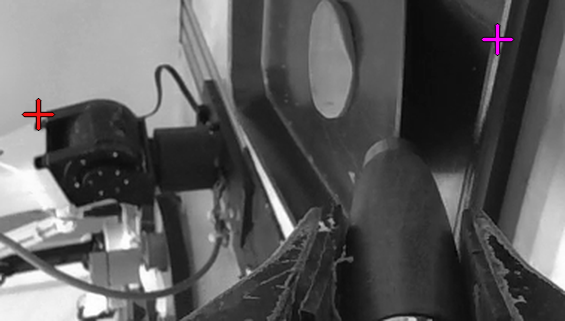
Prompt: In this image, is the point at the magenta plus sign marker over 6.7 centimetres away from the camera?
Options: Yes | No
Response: Yes

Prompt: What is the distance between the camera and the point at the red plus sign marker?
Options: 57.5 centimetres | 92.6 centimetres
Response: 92.6 centimetres

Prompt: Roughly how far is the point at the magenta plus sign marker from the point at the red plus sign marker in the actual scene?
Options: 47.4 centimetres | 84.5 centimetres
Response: 84.5 centimetres

